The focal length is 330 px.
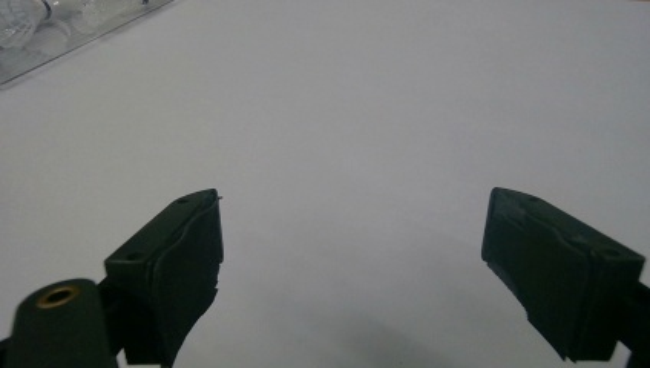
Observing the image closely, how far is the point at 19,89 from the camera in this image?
280 millimetres

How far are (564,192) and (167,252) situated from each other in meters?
0.18

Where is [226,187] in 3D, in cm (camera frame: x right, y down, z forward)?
(-5.4, 0.2, 18.5)

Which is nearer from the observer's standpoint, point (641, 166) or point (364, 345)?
point (364, 345)

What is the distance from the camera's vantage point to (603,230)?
5.87 inches

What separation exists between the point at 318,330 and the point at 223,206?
0.269 ft

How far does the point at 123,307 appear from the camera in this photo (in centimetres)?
6.2

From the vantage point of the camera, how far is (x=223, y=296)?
0.14m

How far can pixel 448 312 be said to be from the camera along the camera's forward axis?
0.13m

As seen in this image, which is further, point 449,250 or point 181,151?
point 181,151

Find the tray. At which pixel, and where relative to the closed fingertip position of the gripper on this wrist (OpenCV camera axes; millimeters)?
(48, 31), offset (-308, -175, 246)

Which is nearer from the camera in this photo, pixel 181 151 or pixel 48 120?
pixel 181 151

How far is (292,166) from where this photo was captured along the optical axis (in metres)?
0.19

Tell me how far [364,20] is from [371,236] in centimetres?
23.6

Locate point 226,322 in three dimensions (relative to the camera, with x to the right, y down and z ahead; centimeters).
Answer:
(-4.0, 5.7, 13.6)

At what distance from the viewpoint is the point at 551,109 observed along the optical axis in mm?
207

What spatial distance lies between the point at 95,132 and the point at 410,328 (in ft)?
0.78

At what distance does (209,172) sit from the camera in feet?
0.64
